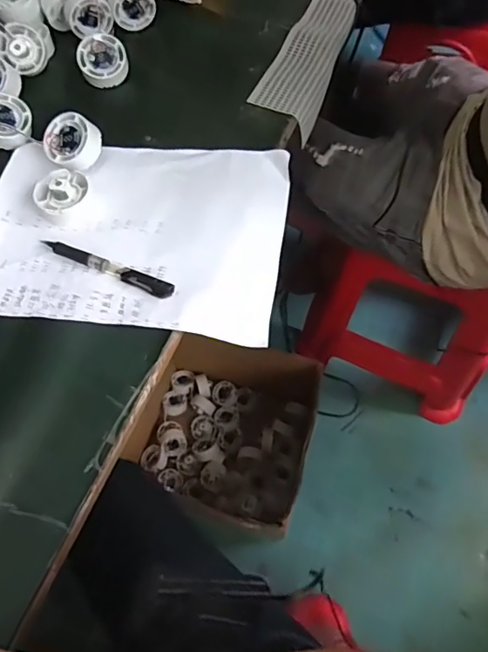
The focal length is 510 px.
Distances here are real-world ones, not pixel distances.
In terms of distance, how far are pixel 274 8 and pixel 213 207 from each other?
1.267ft

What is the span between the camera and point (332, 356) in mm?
1096

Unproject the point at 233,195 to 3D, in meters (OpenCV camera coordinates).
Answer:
(-0.011, -0.129, 0.493)

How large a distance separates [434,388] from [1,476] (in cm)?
88.2

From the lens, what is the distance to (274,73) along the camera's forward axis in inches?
22.73

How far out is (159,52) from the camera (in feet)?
2.089

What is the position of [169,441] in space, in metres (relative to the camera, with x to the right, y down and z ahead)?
(-0.153, 0.233, 1.073)

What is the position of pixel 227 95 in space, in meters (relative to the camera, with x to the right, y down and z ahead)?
(-0.023, -0.308, 0.656)

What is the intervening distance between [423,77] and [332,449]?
29.98 inches

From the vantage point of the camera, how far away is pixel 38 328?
43.9cm

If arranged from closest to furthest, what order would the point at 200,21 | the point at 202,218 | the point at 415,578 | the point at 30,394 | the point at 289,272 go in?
the point at 30,394, the point at 202,218, the point at 200,21, the point at 415,578, the point at 289,272

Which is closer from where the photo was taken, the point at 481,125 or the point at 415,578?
the point at 481,125

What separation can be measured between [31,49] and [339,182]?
1.379 feet

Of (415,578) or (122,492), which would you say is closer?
(122,492)

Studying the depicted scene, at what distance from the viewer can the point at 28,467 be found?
1.281 ft

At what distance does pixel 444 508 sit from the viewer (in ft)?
3.472

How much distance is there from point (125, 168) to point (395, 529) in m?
0.909

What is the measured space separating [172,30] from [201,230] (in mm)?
343

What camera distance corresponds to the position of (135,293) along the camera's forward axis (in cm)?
45.5

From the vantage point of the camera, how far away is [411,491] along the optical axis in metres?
1.082

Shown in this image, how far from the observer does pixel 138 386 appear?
0.415 m

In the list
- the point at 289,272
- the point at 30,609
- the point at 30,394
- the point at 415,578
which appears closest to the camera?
the point at 30,609

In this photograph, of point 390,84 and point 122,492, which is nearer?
point 122,492
